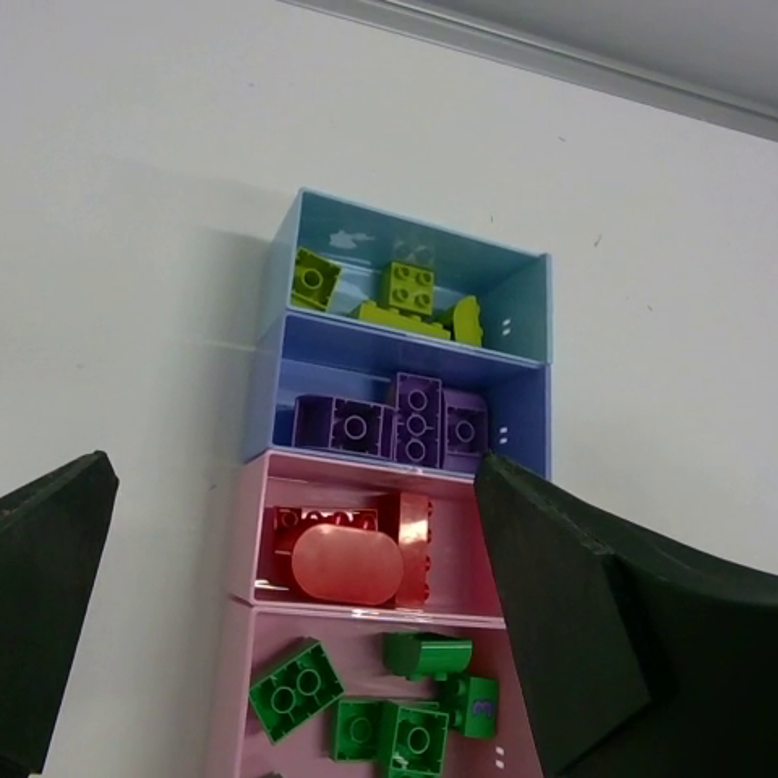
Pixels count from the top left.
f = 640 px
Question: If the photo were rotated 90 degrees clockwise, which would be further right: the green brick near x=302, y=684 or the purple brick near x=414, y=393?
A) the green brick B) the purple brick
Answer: B) the purple brick

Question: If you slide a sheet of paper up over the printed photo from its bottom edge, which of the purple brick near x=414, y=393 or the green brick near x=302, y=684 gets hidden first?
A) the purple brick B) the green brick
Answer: B) the green brick

